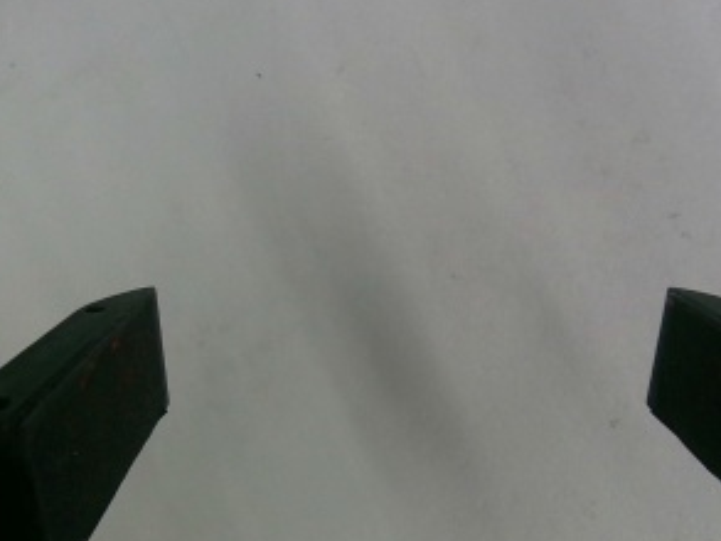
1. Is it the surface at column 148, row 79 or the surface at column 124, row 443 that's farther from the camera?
Of the pair the surface at column 148, row 79 and the surface at column 124, row 443, the one farther out is the surface at column 148, row 79.
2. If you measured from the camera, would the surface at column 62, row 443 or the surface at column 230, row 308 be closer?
Of the two, the surface at column 62, row 443 and the surface at column 230, row 308, the one nearest the camera is the surface at column 62, row 443.
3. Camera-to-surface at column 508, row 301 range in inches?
The camera is separated from the surface at column 508, row 301 by 5.7 in.
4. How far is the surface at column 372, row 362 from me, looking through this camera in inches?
The range from the camera to the surface at column 372, row 362 is 6.0 in.
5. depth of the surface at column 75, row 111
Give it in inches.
The estimated depth of the surface at column 75, row 111 from the camera is 6.2 in.
